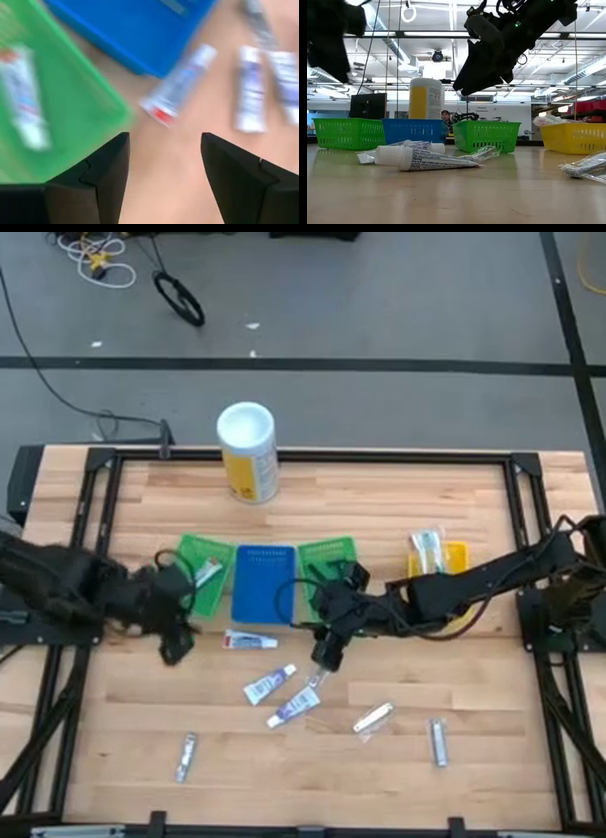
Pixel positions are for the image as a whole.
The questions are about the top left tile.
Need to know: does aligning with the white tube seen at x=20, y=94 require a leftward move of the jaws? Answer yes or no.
yes

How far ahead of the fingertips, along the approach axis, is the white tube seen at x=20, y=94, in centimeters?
It's 9.2 cm.

